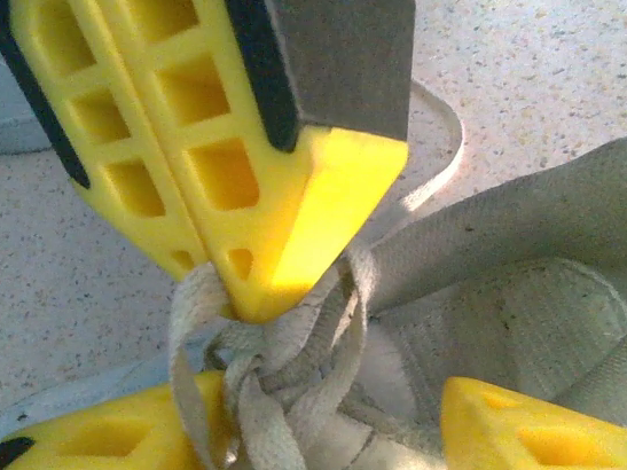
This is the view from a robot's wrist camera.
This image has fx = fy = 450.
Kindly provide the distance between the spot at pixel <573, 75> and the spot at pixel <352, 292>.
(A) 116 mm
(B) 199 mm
B
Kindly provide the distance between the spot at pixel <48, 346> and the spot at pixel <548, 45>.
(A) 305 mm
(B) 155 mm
A
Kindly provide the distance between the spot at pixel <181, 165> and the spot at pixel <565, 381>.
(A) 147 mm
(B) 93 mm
A
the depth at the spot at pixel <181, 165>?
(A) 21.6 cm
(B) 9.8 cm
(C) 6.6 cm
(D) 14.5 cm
C
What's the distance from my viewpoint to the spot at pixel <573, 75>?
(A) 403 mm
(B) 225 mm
B
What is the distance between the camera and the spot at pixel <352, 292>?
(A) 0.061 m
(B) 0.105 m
B
